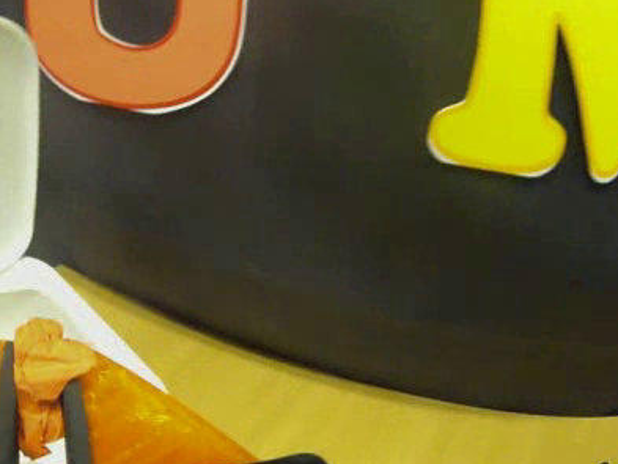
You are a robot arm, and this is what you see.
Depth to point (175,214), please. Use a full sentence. From the lens, point (175,214) is about 21.0 inches away.
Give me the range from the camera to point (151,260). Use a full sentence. Point (151,260) lies at roughly 22.8 inches from the camera.
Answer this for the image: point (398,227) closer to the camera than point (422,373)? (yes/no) Yes.
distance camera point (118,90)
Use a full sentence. Along the camera's viewing axis, point (118,90) is 19.0 inches out.
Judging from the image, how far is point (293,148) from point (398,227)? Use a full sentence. Between point (293,148) and point (398,227), the distance is 5.1 inches.
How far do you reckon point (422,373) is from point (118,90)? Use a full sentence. distance from point (422,373) to point (118,90) is roughly 19.4 inches
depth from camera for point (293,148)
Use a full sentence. Point (293,148) has a depth from the camera of 18.2 inches.
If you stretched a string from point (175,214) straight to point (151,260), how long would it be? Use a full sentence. Going straight from point (175,214) to point (151,260) covers 3.4 inches.
